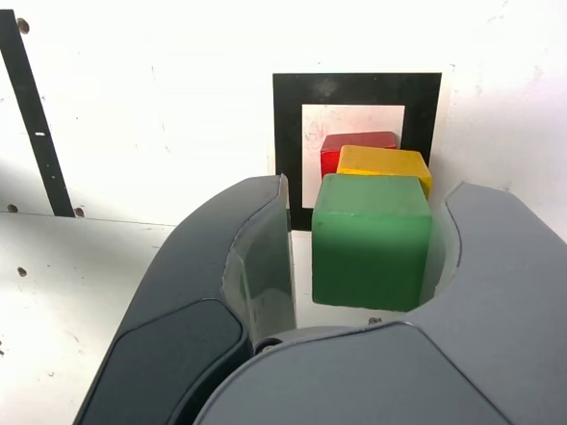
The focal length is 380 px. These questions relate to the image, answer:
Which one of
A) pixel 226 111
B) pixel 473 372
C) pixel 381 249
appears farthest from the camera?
pixel 226 111

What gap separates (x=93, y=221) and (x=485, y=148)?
29.0 centimetres

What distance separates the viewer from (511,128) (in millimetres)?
216

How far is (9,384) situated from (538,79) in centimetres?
57.5

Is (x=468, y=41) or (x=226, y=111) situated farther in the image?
(x=226, y=111)

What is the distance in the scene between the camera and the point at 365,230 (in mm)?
114

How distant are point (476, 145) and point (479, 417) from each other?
0.682 feet

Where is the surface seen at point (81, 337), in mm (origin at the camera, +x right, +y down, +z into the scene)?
(-200, 123, 368)

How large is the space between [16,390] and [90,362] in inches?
5.14

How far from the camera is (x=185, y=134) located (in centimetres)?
25.6

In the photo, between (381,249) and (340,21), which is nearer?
(381,249)

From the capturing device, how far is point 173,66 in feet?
0.78

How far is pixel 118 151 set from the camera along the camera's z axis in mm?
272

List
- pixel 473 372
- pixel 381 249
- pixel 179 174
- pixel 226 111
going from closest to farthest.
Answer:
pixel 473 372 → pixel 381 249 → pixel 226 111 → pixel 179 174

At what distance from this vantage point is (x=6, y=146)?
289 mm

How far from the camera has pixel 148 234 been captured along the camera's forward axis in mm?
299

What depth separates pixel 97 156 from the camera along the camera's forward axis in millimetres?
277

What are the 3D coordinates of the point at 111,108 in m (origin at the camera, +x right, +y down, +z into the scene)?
(-0.119, -0.072, 0.258)

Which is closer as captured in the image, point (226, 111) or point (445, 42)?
point (445, 42)

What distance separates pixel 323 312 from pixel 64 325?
258 mm

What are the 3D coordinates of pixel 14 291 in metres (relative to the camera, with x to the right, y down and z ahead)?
(-0.259, 0.077, 0.359)

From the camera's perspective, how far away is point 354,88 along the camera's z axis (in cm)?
22.3

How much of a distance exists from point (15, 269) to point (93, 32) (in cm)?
23.7
